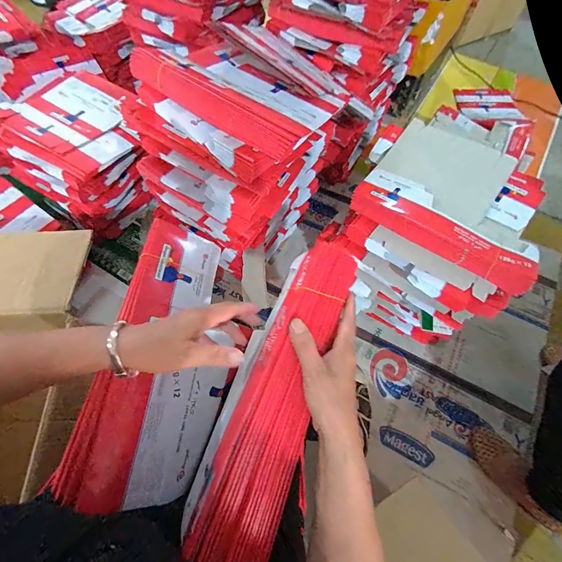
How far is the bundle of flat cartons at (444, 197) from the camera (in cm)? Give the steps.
Endpoints: (358, 185), (535, 280)
Real size ≈ 41.8 cm
Size in pixels = √((535 − 358)² + (280 − 185)²) = 201 px
Focal length ≈ 300 px
Distance = focal length × real size ÷ size in pixels = 300 × 41.8 ÷ 201 = 62.4 cm
